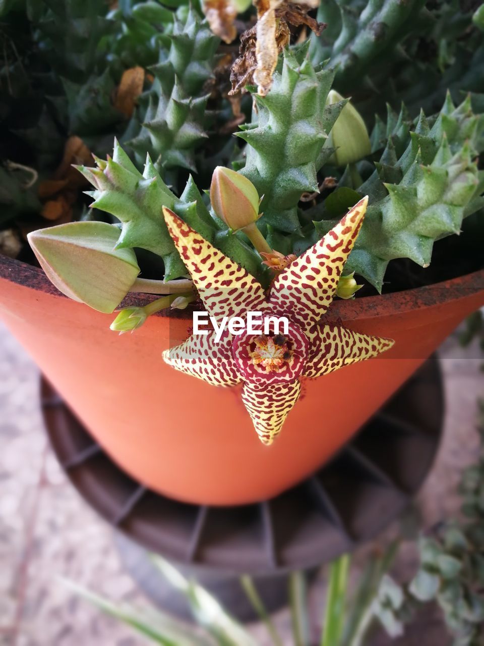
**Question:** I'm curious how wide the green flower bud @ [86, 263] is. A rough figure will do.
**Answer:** roughly 1 inch

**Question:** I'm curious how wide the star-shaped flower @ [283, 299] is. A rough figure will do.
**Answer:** roughly 3 inches

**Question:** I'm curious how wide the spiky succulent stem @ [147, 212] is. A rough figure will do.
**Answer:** roughly 1 inch

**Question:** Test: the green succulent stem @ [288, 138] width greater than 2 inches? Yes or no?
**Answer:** no

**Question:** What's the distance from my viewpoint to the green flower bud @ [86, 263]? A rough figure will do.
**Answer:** roughly 10 inches

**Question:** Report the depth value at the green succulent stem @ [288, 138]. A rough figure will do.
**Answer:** roughly 11 inches

